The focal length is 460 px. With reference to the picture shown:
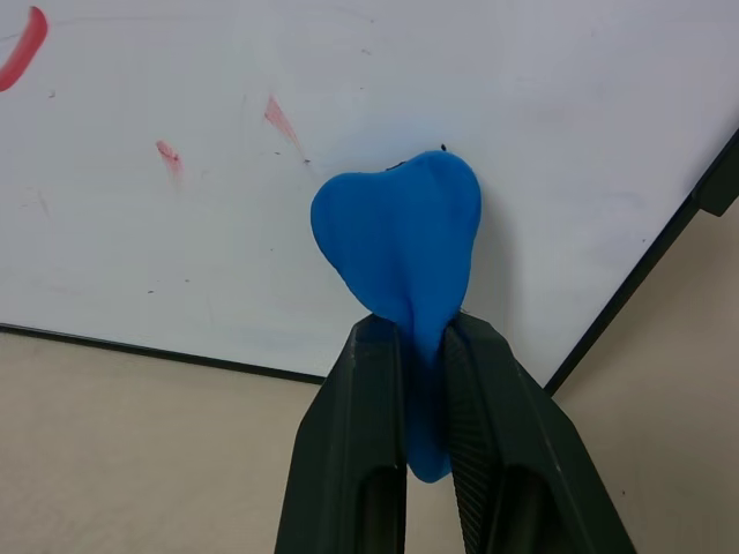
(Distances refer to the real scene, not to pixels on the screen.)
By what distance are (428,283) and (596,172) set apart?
0.05 metres

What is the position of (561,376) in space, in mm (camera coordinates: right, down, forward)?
(68, 34, 154)

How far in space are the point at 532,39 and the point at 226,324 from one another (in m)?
0.13

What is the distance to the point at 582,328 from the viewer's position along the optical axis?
0.443 ft

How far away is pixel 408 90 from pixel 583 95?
0.04m

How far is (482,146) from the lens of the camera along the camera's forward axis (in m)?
0.10

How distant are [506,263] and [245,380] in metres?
0.11

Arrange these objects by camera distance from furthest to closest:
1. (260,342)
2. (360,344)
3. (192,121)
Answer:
1. (260,342)
2. (192,121)
3. (360,344)

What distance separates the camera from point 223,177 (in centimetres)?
11.8

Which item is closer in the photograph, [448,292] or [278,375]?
[448,292]

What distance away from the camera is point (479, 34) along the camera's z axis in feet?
0.29

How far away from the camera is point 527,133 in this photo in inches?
3.93

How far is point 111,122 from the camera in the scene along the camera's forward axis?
0.11 meters

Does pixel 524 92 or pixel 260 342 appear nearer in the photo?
pixel 524 92

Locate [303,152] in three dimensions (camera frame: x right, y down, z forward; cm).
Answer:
(-1.5, -3.0, 11.1)

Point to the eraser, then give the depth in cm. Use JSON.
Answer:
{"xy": [404, 237], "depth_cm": 9.0}

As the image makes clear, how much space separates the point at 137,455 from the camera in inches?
6.65

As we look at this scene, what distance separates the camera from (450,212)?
3.49 inches
